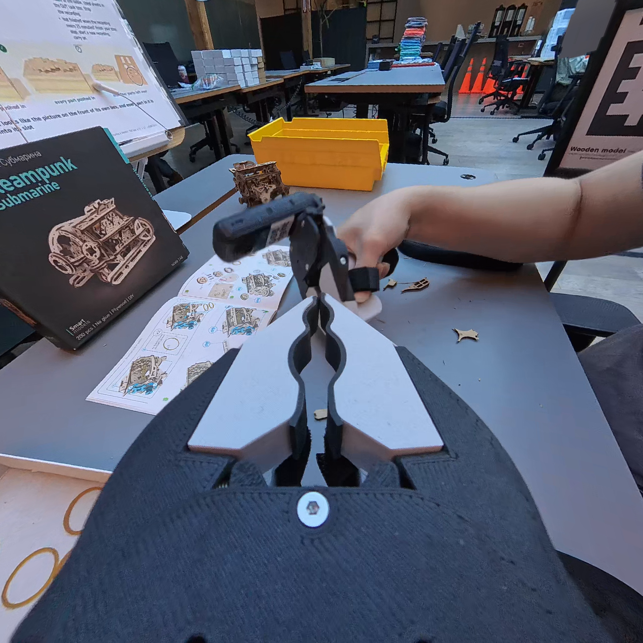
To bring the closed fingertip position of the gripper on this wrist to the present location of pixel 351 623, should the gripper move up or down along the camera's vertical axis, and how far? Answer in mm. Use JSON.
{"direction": "down", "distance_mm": 57}

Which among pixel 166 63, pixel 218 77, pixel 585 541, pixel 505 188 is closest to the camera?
pixel 585 541

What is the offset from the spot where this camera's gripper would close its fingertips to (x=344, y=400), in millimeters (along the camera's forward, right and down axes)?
(-76, 7, 37)

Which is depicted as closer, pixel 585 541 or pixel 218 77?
pixel 585 541

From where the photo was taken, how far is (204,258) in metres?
0.43

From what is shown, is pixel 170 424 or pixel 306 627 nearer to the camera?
pixel 306 627

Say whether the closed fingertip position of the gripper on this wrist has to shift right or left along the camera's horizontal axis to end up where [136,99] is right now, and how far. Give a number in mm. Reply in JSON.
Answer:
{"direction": "left", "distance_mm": 273}

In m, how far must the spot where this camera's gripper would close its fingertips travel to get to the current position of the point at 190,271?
0.32

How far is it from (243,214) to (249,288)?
0.14 m

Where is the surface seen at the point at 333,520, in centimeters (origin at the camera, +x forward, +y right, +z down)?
(4.9, 0.2, 3.6)

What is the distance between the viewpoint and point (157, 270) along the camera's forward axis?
0.37 metres

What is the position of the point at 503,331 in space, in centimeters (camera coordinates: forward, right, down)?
(30.8, 20.7, 1.1)

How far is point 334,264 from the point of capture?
9.28 inches

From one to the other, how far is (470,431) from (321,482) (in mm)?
170

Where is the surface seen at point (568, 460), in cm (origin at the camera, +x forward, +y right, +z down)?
(21.2, 19.3, 10.9)

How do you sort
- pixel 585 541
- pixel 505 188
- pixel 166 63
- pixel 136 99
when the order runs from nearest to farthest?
pixel 585 541 < pixel 505 188 < pixel 136 99 < pixel 166 63

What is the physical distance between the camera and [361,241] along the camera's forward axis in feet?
0.89

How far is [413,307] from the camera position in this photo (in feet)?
1.11

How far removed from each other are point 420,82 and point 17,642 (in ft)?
6.79

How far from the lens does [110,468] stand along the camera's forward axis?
214mm

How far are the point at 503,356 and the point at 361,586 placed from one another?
30.4 centimetres

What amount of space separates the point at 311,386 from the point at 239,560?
0.22m

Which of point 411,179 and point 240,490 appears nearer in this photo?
point 240,490

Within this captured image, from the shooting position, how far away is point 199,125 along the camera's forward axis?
4685 millimetres

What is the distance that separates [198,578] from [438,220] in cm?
35.1

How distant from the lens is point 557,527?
0.598 feet

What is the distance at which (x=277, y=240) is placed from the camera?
0.925ft
